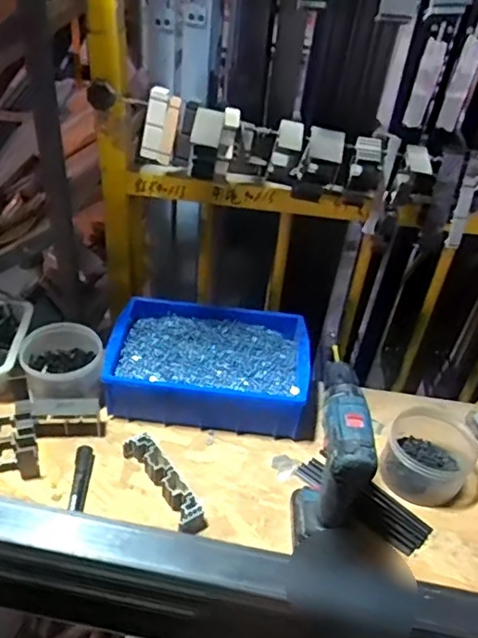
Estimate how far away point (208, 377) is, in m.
0.845
